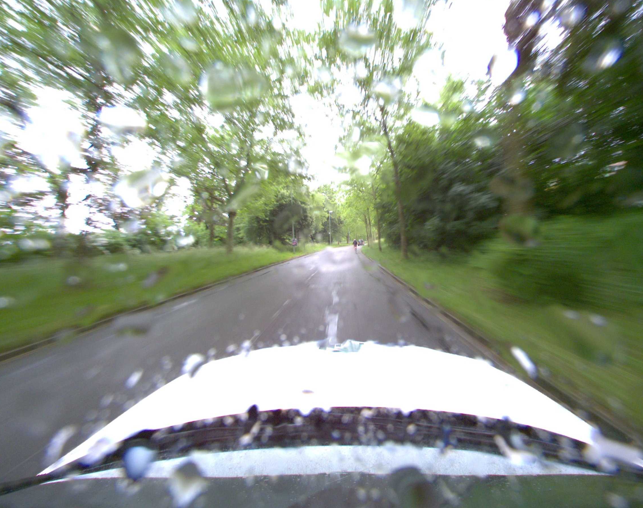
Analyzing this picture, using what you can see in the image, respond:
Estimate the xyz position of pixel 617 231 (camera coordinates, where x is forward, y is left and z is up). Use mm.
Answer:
(6270, -7282, 545)

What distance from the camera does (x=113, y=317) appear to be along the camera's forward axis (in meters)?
6.43

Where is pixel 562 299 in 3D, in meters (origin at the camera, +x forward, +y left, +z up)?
(4.83, -4.44, -0.82)

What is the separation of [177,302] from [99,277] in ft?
12.7

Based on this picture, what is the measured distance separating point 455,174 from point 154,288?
43.9 feet

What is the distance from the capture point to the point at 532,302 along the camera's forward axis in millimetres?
4865

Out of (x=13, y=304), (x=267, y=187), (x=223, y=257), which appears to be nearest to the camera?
(x=13, y=304)

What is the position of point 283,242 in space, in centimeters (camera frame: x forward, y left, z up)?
(4172, 548, 180)

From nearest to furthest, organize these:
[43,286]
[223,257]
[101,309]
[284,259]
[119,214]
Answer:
[101,309] < [43,286] < [223,257] < [284,259] < [119,214]

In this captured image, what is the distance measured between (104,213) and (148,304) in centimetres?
3217

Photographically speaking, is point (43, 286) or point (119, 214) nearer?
point (43, 286)

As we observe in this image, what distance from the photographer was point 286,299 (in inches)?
303

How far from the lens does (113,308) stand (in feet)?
22.2

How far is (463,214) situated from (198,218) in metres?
46.6

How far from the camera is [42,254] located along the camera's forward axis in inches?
955

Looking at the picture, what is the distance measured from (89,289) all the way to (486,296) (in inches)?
449

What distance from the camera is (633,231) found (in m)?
5.24

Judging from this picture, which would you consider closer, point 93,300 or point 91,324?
point 91,324

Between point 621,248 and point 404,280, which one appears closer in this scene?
point 621,248

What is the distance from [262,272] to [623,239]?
45.9ft

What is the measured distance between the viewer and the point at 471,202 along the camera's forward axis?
10.6 meters

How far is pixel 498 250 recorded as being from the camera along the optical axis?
5.20 meters

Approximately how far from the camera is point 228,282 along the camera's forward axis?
12111 mm
